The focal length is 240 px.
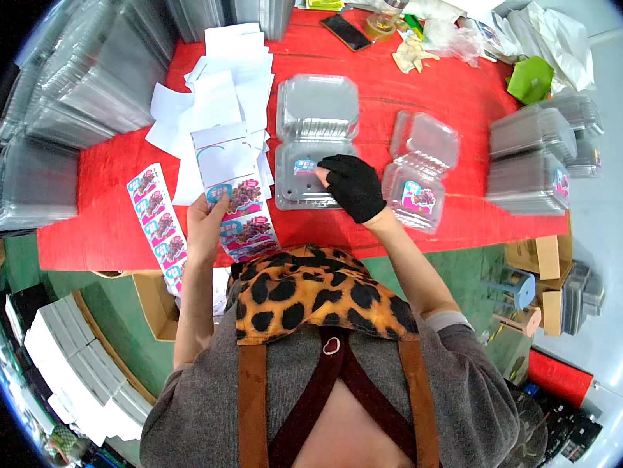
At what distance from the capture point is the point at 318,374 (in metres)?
0.175

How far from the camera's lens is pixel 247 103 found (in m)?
0.509

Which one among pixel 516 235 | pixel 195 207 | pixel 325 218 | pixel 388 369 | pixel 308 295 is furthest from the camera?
pixel 516 235

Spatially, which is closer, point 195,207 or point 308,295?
point 308,295

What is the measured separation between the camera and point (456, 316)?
33.0 cm

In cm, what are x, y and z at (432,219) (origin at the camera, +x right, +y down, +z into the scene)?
(30.7, -3.8, 55.4)

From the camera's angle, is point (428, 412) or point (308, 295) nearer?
point (428, 412)

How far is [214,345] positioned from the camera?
0.217 m

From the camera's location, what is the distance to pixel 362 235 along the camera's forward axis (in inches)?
22.71

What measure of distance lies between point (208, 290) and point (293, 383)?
0.246 meters

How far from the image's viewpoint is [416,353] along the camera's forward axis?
0.199 meters

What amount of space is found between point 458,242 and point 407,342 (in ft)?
1.782

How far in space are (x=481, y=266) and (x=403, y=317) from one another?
7.264ft

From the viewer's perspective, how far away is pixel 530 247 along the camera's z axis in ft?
4.972

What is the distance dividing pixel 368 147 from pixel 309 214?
23.4cm

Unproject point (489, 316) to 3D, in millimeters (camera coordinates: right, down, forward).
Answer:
(1924, 905, 1951)

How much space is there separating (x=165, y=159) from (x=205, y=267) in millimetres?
369

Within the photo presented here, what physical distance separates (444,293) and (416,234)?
0.264 meters

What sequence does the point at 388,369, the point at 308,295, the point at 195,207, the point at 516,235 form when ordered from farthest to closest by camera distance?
the point at 516,235, the point at 195,207, the point at 308,295, the point at 388,369

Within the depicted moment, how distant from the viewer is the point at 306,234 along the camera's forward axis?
56.0cm

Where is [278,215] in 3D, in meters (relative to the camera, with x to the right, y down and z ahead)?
(-0.079, -0.043, 0.564)

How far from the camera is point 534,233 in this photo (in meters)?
0.682

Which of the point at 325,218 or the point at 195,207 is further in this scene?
the point at 325,218
